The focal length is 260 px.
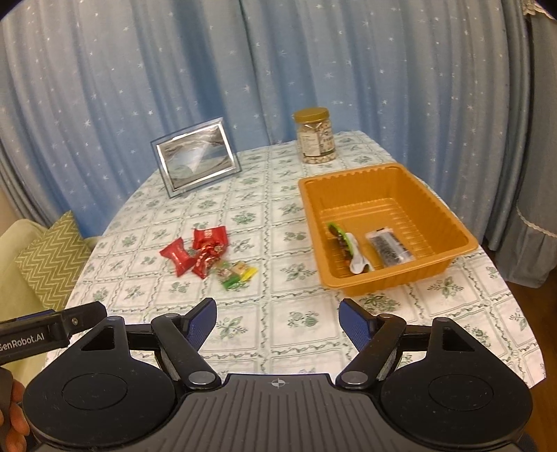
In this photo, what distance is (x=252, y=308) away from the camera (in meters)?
0.358

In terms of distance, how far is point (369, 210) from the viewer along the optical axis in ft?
1.559

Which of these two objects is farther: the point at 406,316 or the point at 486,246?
the point at 486,246

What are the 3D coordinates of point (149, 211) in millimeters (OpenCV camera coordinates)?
(-355, -83, 658)

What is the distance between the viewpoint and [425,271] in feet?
1.001

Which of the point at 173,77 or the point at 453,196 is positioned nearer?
the point at 173,77

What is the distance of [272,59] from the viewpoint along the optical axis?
2.383 ft

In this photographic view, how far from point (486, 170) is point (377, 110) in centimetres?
67.2

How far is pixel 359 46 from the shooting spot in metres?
0.714

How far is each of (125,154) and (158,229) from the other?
58.7cm

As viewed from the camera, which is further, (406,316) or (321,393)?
(406,316)

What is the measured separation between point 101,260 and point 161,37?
30.21 inches

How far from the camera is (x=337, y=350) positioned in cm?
28.0

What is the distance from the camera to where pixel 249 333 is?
326 mm

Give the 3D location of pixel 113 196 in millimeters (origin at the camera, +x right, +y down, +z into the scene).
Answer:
(-754, -203, 1017)

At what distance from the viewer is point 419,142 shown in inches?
35.53

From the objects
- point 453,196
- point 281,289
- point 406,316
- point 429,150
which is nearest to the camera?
point 406,316

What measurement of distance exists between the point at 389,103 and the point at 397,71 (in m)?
0.145

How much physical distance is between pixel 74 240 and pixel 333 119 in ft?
3.808

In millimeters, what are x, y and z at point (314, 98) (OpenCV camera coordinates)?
(132, -517, 842)

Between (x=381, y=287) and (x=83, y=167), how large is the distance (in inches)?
51.03

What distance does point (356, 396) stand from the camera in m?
0.050

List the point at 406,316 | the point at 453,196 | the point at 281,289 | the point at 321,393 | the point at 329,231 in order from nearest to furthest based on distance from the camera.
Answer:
1. the point at 321,393
2. the point at 406,316
3. the point at 281,289
4. the point at 329,231
5. the point at 453,196
